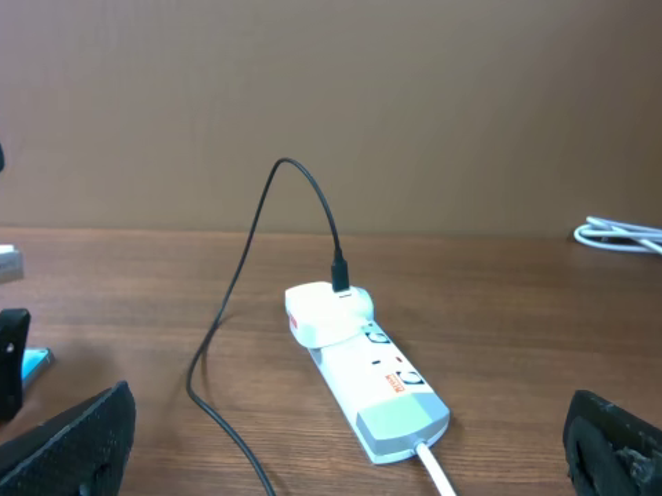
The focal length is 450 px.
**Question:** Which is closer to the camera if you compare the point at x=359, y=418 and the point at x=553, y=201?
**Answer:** the point at x=359, y=418

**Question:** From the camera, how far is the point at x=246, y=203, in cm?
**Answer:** 64.3 cm

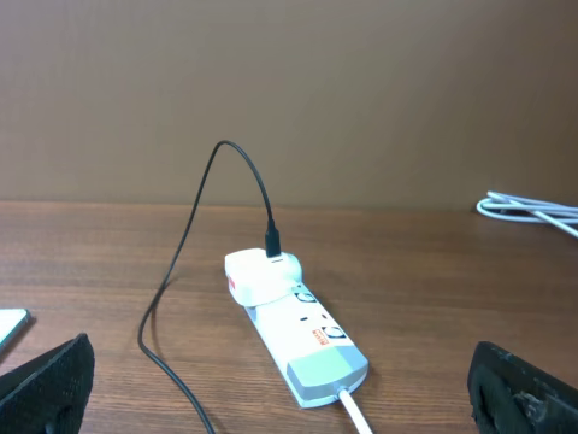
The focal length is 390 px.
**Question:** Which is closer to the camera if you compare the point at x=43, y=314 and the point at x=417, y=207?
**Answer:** the point at x=43, y=314

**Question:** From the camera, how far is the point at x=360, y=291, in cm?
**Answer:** 44.1 cm

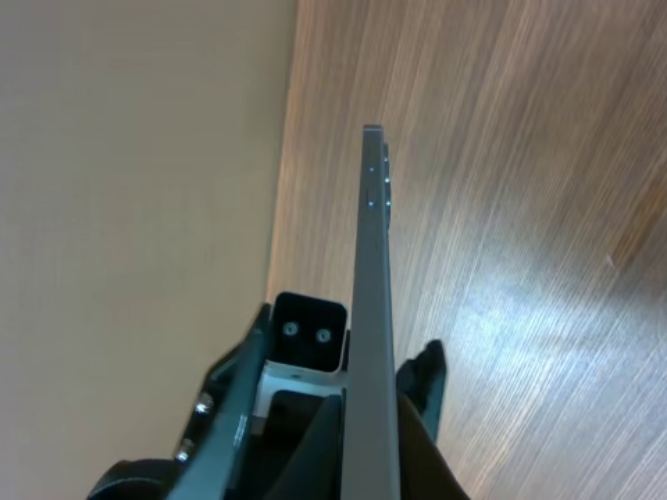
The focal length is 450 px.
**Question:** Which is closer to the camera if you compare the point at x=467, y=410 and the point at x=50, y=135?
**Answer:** the point at x=50, y=135

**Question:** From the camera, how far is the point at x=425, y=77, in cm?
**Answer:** 39.2 cm

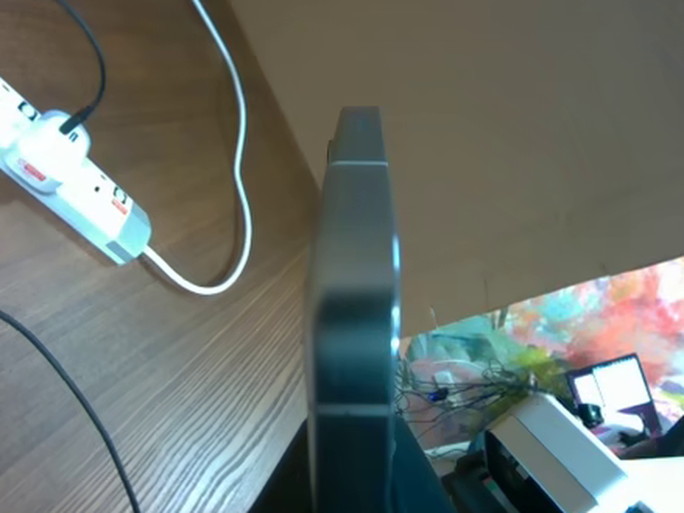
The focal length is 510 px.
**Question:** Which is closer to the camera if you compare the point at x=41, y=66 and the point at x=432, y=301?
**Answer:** the point at x=41, y=66

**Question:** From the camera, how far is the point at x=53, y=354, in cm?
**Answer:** 43.2 cm

